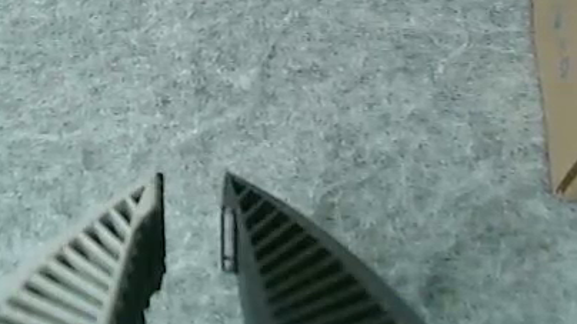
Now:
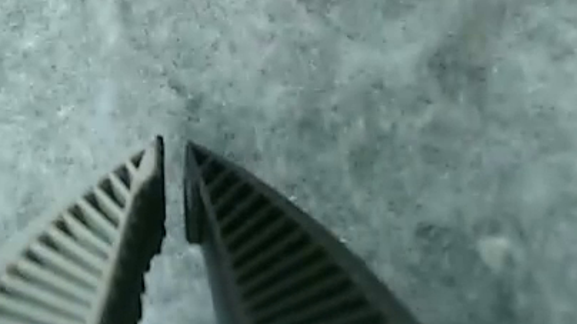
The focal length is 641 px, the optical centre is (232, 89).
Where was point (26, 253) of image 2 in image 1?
on the gripper
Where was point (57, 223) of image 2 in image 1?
on the gripper
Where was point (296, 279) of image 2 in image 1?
on the gripper
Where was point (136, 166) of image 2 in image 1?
on the gripper
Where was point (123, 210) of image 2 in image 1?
on the gripper
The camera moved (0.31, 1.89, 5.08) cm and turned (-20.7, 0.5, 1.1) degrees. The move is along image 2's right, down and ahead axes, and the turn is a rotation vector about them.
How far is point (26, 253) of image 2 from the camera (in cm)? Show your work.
Match in image 1: it moves with the camera, so can't triangulate
Estimated depth: about 10.1 cm
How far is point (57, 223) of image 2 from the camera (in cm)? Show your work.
Match in image 1: it moves with the camera, so can't triangulate
Estimated depth: about 10.7 cm
